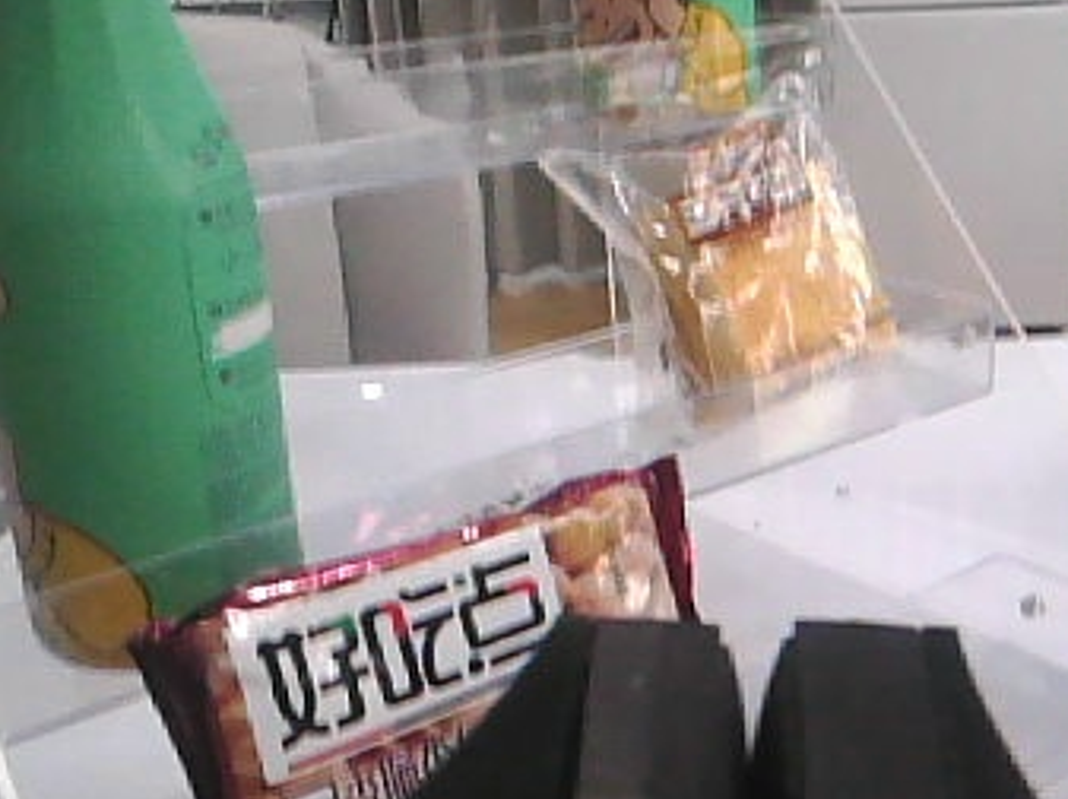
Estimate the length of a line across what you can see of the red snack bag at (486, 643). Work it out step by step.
Actual size ≈ 13.4 cm
Opposite edges: (191, 776), (686, 554)
Size in pixels = √((686 − 191)² + (776 − 554)²) = 543 px
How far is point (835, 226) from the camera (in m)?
0.52
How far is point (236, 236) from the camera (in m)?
0.36
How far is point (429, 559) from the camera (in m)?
0.37
